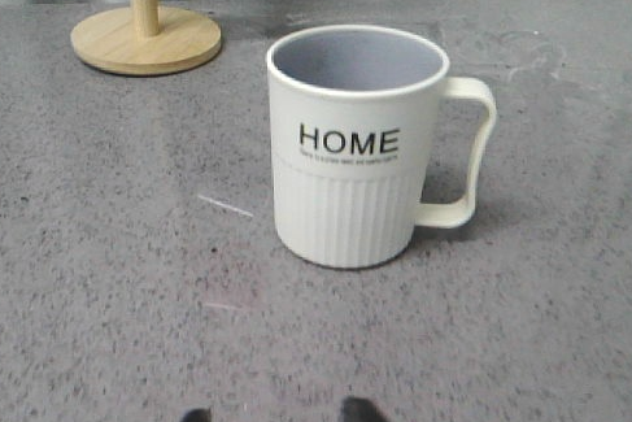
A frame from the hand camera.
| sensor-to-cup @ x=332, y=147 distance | 28 cm. |
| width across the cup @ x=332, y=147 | 10 cm. |
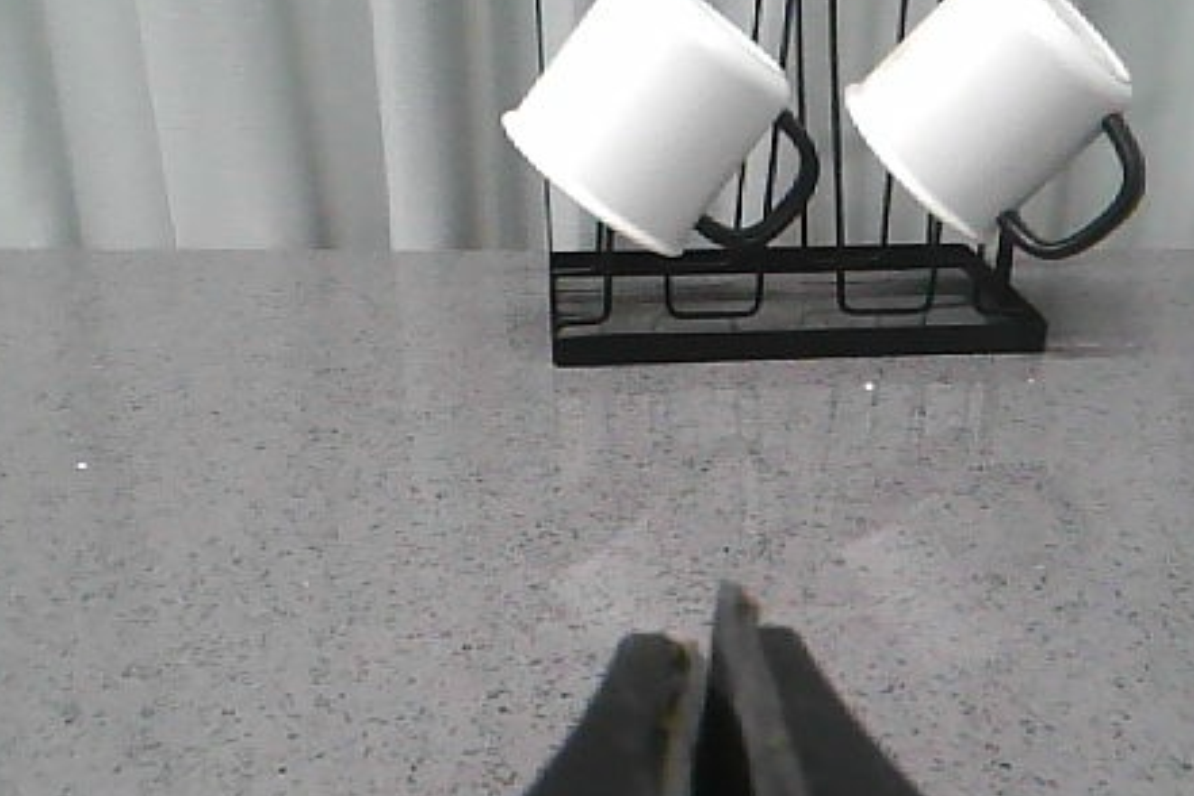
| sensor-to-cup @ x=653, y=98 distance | 52 cm. |
